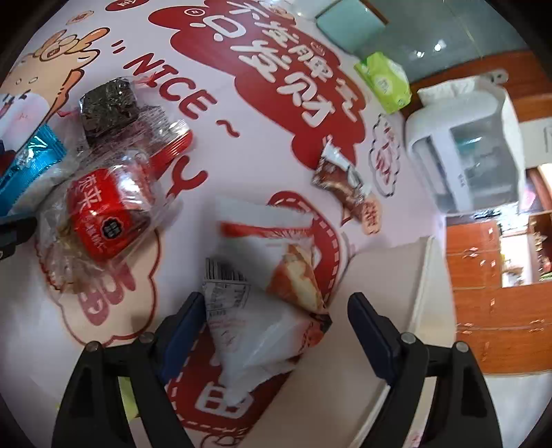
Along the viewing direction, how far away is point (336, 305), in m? 0.164 meters.
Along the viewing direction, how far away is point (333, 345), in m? 0.135 meters.
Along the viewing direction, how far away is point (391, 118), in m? 0.346 meters.
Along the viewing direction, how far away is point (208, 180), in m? 0.128 meters.
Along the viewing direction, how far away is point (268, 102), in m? 0.164 meters.
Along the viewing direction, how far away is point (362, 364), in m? 0.104 meters.
